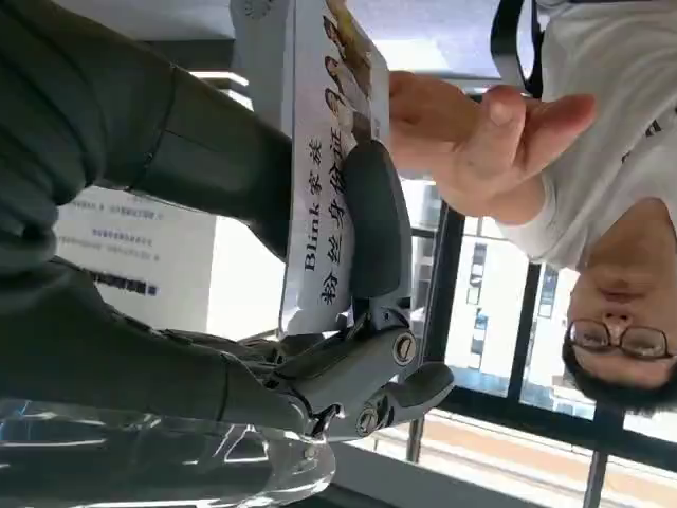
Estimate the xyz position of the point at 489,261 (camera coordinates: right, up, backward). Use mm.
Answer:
(1182, -62, -3497)

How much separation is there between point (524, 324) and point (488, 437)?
95.7 centimetres

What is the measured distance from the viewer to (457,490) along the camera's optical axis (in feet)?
10.158

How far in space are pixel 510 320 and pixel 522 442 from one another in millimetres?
964

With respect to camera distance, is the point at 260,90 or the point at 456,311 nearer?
the point at 260,90

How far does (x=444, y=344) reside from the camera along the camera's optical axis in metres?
3.562

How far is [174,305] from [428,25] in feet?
8.121

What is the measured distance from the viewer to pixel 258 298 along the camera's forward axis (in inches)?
146.13

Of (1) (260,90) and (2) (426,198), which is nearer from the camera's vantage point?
(1) (260,90)

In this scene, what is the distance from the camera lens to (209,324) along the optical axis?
10.672 ft

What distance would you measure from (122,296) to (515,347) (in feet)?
9.773

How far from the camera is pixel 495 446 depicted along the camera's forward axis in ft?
11.464

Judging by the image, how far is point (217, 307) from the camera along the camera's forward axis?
331.7cm

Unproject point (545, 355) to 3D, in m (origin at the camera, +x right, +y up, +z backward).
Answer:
(1.554, -0.758, -3.310)

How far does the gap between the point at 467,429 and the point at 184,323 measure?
2.312 m

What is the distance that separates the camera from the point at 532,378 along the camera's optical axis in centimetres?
333.4

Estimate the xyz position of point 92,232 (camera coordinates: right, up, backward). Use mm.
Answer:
(-1861, 165, -3616)

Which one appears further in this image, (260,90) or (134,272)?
(134,272)

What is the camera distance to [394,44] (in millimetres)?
2812

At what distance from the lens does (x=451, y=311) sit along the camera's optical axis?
11.738ft

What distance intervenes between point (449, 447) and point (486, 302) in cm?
121.8
